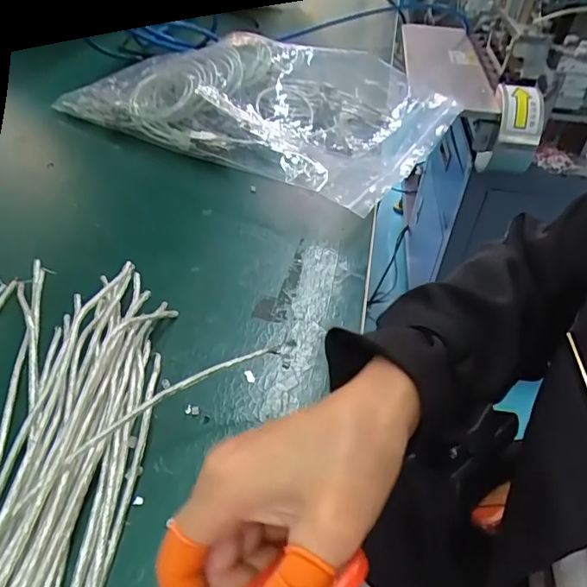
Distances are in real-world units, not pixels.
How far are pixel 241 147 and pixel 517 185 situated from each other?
0.567 meters

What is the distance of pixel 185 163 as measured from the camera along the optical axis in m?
0.612

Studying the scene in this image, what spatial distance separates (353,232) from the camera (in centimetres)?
50.2

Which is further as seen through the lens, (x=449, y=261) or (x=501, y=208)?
(x=449, y=261)

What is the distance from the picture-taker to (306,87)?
0.722 m

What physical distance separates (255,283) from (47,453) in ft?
0.694

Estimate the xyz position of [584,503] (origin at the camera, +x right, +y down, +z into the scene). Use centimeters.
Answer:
(12.0, 8.6, 20.3)

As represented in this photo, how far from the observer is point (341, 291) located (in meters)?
0.440

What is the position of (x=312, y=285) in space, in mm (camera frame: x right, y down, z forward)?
(18, -7, 445)

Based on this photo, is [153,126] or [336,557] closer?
[336,557]

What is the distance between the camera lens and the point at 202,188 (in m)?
0.586

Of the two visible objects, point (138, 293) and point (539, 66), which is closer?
point (138, 293)

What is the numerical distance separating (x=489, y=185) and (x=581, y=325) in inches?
28.77

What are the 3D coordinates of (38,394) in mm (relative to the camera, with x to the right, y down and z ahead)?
(-171, 67, 330)

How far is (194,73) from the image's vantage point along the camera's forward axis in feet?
2.134

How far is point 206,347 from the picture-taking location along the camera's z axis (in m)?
0.383

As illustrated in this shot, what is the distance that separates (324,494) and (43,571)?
0.162m

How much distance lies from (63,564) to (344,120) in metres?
0.617

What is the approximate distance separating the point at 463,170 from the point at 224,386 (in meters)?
0.972

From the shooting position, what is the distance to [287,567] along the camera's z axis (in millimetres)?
172

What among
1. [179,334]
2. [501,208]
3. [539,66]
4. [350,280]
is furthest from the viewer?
[501,208]

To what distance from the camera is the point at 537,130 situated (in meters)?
0.765

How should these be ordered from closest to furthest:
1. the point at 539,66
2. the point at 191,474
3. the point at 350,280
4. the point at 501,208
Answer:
the point at 191,474, the point at 350,280, the point at 539,66, the point at 501,208
